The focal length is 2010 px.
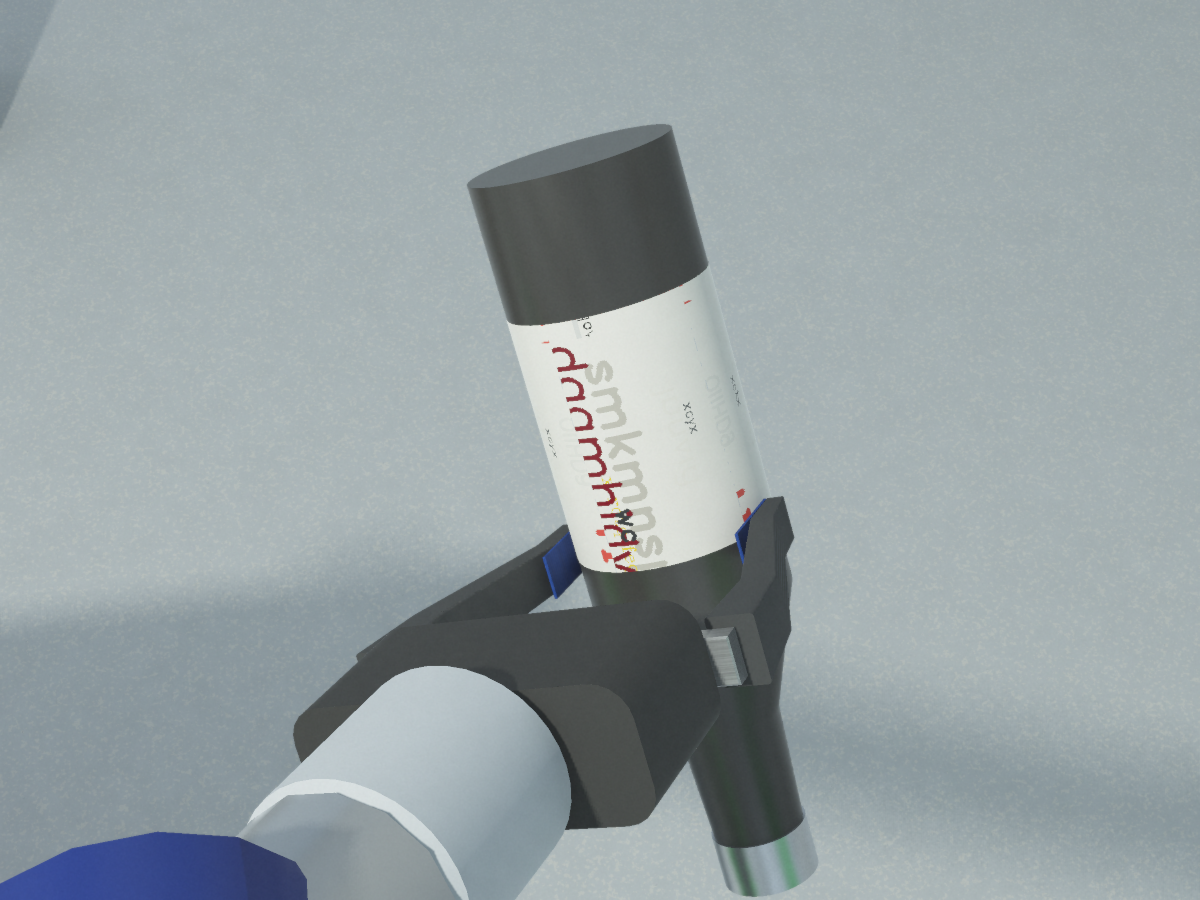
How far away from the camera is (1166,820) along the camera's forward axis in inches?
74.40

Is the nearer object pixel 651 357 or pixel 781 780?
pixel 651 357

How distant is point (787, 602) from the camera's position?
0.528m

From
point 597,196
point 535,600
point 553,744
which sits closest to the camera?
point 553,744

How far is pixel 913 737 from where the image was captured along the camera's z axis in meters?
1.948

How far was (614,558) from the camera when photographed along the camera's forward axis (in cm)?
57.1

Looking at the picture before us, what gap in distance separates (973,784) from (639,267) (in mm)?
1458

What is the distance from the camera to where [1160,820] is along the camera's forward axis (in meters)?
1.890

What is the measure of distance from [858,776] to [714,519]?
55.04 inches

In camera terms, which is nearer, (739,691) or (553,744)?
(553,744)

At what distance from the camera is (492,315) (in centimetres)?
235.2

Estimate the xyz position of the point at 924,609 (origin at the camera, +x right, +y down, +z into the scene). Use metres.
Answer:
(0.333, 0.164, 2.060)

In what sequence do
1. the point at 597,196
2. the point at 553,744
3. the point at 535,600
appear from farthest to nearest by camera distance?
the point at 535,600 > the point at 597,196 > the point at 553,744

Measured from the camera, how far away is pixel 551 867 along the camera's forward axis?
1.837 metres

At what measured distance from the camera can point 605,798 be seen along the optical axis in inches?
18.15

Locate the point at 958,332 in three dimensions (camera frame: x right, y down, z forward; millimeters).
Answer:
(420, -138, 2352)

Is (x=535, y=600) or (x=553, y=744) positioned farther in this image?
(x=535, y=600)

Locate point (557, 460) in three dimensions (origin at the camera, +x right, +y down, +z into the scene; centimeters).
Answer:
(-1.2, 0.3, 57.3)

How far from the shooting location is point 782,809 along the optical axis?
607mm

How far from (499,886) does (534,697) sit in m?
0.048

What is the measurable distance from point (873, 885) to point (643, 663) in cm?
143.4

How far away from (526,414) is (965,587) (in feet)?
1.708

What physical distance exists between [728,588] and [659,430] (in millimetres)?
51
